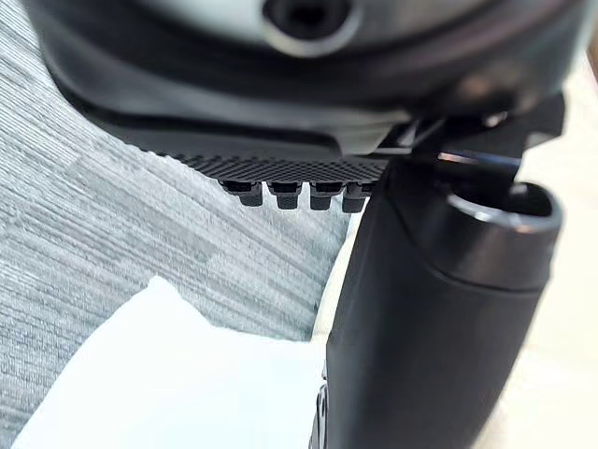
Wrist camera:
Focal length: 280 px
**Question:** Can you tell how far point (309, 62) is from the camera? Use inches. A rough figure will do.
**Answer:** approximately 2 in

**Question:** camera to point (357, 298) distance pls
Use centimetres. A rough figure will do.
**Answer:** approximately 7 cm

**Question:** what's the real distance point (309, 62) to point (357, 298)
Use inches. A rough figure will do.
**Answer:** approximately 2 in

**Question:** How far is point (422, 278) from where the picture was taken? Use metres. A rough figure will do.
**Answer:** approximately 0.05 m

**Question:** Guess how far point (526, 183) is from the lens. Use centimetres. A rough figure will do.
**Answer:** approximately 5 cm

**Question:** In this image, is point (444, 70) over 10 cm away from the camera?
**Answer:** no

